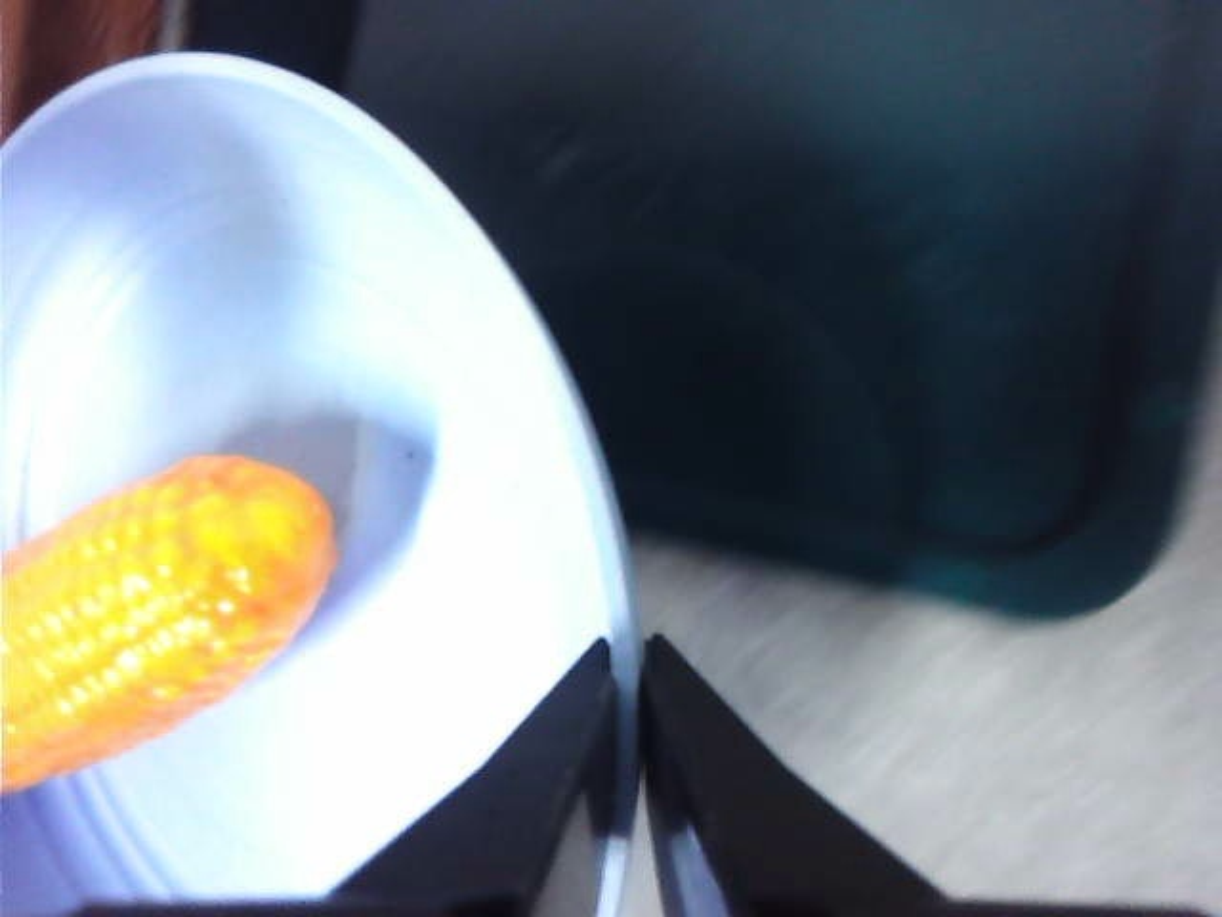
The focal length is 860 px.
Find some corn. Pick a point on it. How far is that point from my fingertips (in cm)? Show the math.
Where the fingertips would meet: at (633, 662), depth: about 12.3 cm
Corn: at (153, 595), depth: about 14.6 cm
Ahead = object depth - fingertip depth = 14.6 - 12.3 = 2.3 cm
Right of the fingertips: about -8.1 cm
Down from the fingertips: about -0.6 cm
Straight-line distance = sqrt(ahead^2 + right^2 + down^2) = sqrt(2.3^2 + (-8.1)^2 + (-0.6)^2) = 8.4 cm
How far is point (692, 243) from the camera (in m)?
0.188
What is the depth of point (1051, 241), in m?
0.155
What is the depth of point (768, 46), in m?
0.180
